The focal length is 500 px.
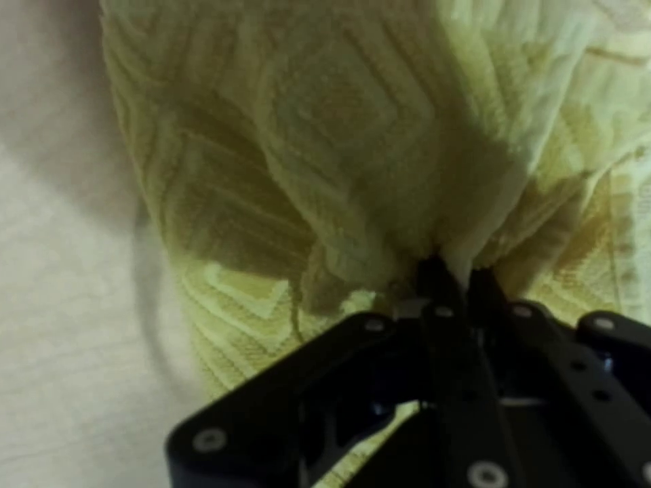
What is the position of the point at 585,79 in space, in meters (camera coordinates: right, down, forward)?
(0.078, -0.050, 0.144)

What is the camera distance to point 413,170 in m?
0.15

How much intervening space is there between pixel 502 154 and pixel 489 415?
0.291ft

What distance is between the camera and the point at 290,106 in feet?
0.50

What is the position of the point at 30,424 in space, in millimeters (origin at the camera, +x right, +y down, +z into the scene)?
(-126, 78, 226)

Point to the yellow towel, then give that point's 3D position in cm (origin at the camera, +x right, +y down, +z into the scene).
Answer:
(350,156), at (0.8, -2.7, 15.2)

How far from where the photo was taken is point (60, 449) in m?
0.23

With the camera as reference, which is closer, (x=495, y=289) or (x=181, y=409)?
(x=495, y=289)

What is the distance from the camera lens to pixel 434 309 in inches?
4.95

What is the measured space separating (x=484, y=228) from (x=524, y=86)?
4.4 centimetres

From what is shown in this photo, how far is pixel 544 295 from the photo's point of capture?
15.8 centimetres

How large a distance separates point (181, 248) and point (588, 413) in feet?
0.43

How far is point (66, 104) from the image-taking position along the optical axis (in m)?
0.18

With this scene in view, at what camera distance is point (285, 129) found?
0.15m

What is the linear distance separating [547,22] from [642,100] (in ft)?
0.13

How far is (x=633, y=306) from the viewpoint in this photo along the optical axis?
15.7cm

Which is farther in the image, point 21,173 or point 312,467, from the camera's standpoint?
point 21,173
